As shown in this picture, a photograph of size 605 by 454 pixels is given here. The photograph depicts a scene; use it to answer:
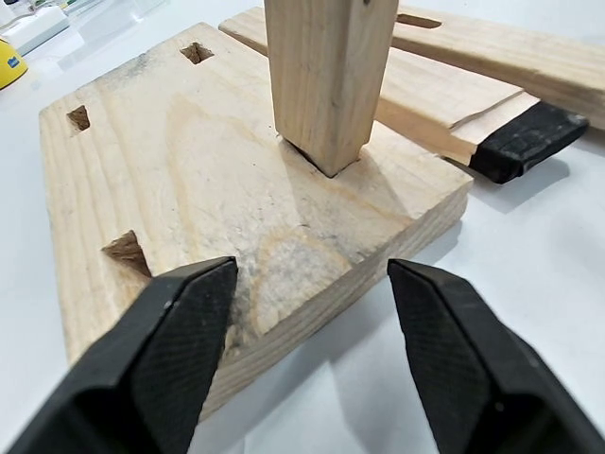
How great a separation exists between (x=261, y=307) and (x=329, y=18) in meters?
0.09

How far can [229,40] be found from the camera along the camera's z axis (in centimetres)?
21.4

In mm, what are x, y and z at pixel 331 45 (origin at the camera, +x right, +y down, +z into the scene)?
(7, -62, 88)

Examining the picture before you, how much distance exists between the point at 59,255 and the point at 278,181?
0.10 m

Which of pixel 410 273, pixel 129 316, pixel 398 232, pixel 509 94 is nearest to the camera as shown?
pixel 129 316

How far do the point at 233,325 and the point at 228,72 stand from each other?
0.555ft

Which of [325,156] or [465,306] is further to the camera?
[325,156]

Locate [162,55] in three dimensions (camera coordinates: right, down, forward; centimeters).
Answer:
(-11.1, -14.6, 21.8)

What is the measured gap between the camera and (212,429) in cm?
10.4

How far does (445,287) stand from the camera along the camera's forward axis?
68 mm

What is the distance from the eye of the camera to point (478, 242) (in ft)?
0.41

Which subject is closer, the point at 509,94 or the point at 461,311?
the point at 461,311

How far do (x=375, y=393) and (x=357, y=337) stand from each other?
0.066 ft

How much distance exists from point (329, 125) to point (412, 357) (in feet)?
0.27

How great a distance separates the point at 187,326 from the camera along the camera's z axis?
0.07 m

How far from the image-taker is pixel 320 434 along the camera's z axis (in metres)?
0.10

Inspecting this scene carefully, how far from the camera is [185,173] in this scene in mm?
135

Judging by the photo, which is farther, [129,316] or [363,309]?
[363,309]

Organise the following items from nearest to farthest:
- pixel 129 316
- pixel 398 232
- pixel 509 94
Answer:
pixel 129 316, pixel 398 232, pixel 509 94

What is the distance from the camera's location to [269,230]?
0.11 meters

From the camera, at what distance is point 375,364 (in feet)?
0.35

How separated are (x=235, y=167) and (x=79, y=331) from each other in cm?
8.6

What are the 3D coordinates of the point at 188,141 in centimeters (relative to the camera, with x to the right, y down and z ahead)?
(-6.2, -5.5, 14.8)
